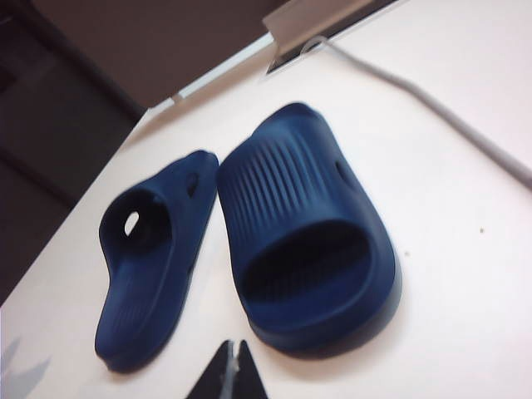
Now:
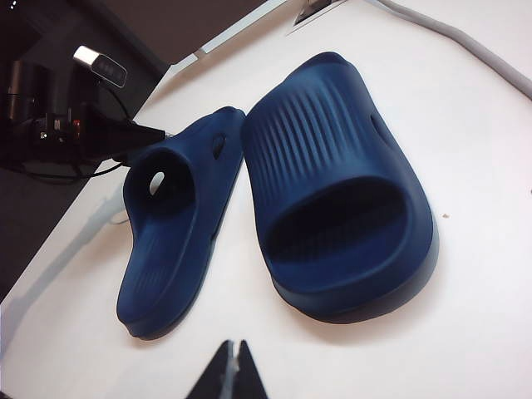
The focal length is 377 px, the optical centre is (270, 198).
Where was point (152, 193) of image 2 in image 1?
[127, 232]
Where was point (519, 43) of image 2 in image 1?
[465, 96]
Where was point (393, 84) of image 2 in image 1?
[357, 131]
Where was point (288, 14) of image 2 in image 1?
[260, 64]
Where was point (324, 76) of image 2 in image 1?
[292, 129]
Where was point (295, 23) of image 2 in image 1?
[267, 72]
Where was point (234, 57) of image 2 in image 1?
[210, 102]
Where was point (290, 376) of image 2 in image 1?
out of view
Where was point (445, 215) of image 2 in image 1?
[406, 253]
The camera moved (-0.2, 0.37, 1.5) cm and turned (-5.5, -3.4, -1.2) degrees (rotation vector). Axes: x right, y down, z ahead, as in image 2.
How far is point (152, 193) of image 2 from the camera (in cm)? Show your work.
Match in image 1: (127, 232)
Lens distortion: small
Corrected for the turn = (127, 232) rotated by (5.5, 3.4, 1.2) degrees = (152, 193)
Parallax in x = 152 − 152 = 0 px, too small to triangulate
Depth ≈ 44.4 cm
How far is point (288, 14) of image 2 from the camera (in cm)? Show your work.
Match in image 1: (260, 64)
Lens distortion: small
Corrected for the turn = (260, 64) rotated by (5.5, 3.4, 1.2) degrees = (286, 22)
Parallax in y = 22 − 14 = 8 px, too small to triangulate
Depth ≈ 65.3 cm
